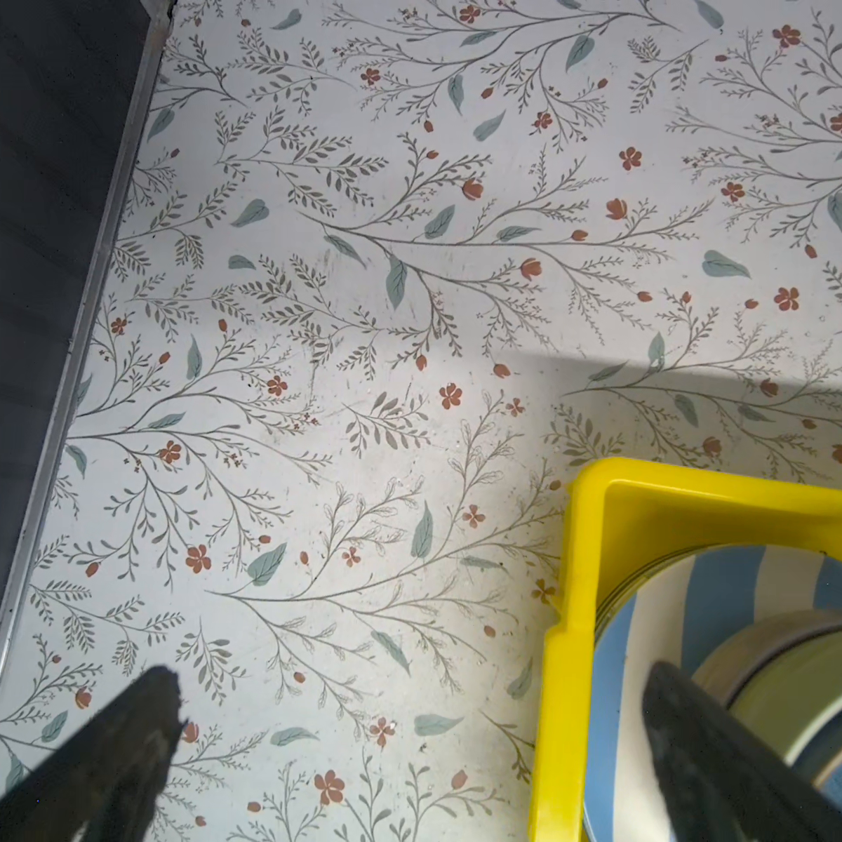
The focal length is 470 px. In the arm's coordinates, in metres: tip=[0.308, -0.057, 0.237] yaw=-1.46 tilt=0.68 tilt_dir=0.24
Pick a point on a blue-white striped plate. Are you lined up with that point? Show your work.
Blue-white striped plate: pixel (721, 589)
Where the gripper would land if it went straight down: (436, 579)
Offset right in the picture ≈ 0.155 m
Offset up in the picture ≈ 0.001 m
Picture right, in the arm's axes = (cos(yaw), sin(yaw)) = (cos(-1.46), sin(-1.46)) = (0.111, -0.994)
Picture up, in the arm's axes = (-sin(yaw), cos(yaw)) = (0.994, 0.111)
Move = offset right * picture right + offset up * picture up = 0.155 * (0.111, -0.994) + 0.001 * (0.994, 0.111) = (0.018, -0.154) m
New position = tip + move = (0.308, -0.057) + (0.018, -0.154) = (0.326, -0.211) m
Length of the move = sqrt(0.018^2 + (-0.154)^2) = 0.155 m
Lined up (within 0.02 m)? 0.155 >= 0.02, so no
